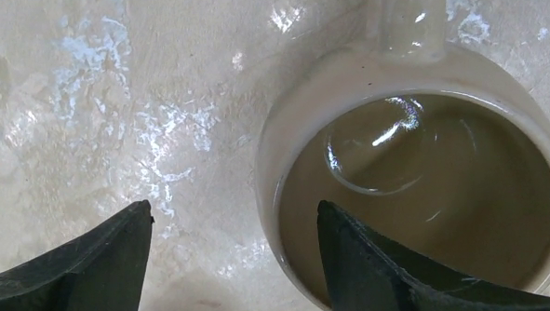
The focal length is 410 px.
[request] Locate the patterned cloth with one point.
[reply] not in view
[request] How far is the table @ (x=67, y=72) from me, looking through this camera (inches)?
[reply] 8.2 inches
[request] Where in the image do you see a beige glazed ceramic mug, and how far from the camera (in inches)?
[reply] (x=430, y=202), 7.1 inches
